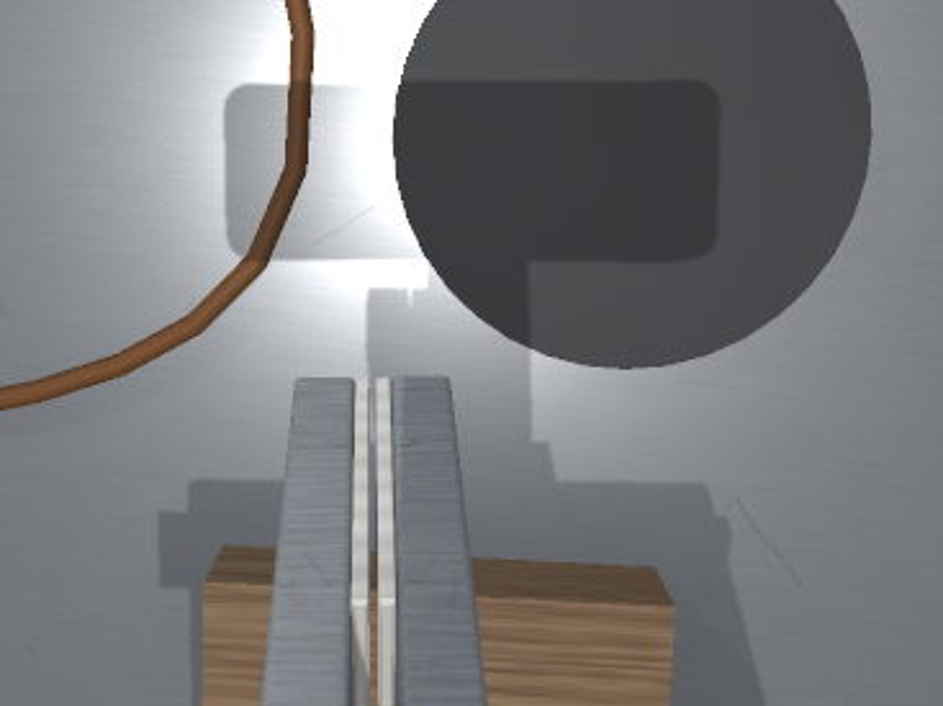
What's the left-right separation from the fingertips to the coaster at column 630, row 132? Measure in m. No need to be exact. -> 0.05 m to the right.
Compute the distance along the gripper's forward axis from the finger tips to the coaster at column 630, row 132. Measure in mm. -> 99 mm.
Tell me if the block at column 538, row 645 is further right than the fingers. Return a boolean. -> True
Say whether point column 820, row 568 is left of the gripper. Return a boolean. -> False
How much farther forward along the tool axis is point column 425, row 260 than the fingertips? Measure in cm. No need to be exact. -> 9 cm.
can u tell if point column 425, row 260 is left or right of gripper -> Right.
